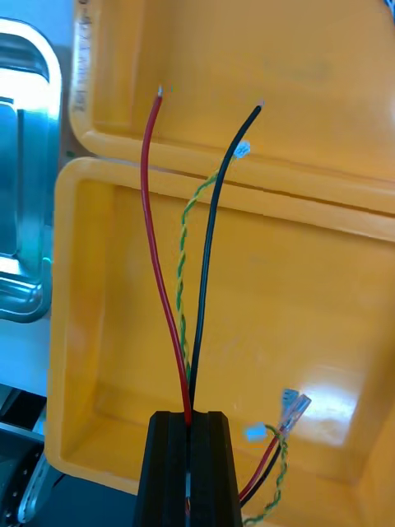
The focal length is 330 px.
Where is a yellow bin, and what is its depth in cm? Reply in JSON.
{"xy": [318, 300], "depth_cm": 29.6}
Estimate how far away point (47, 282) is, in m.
0.313
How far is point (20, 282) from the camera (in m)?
0.340
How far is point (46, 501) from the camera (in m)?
0.668
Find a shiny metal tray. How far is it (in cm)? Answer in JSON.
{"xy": [30, 79], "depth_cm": 27.8}
